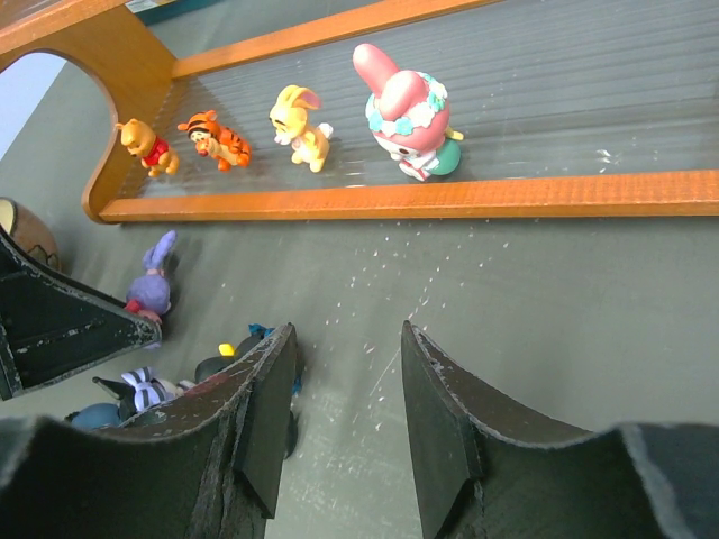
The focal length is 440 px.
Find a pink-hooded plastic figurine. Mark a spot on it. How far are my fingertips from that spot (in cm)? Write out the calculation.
Where the fingertips would meet: at (348, 333), depth ~ 14.9 cm
Pink-hooded plastic figurine: at (408, 107), depth ~ 20.9 cm
Forward = object depth - fingertip depth = 20.9 - 14.9 = 6.0 cm
Right of the fingertips ~ 2.7 cm
Down from the fingertips ~ -9.9 cm
Total distance = sqrt(forward**2 + right**2 + down**2) = sqrt(6.0**2 + 2.7**2 + (-9.9)**2) = 11.9 cm
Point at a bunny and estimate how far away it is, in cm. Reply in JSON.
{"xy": [288, 115], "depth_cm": 27.0}
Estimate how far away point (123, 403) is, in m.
0.251
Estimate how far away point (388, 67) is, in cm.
20.7
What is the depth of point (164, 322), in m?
0.334
